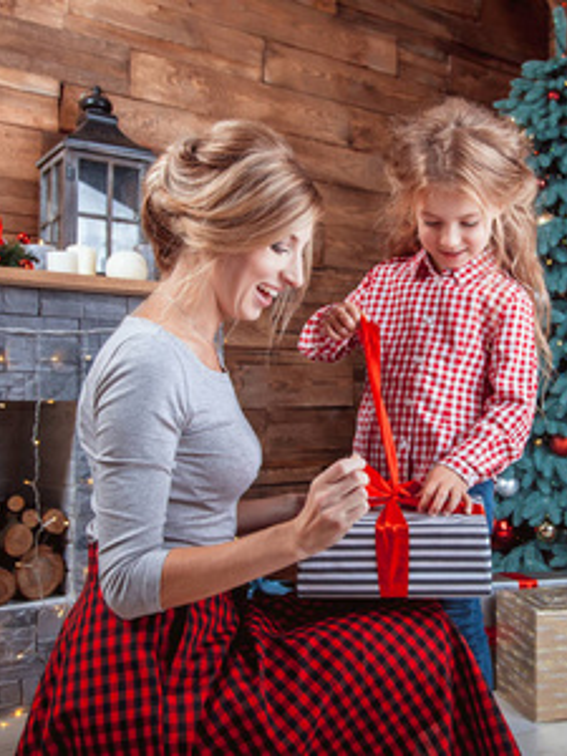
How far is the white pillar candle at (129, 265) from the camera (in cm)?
225.0
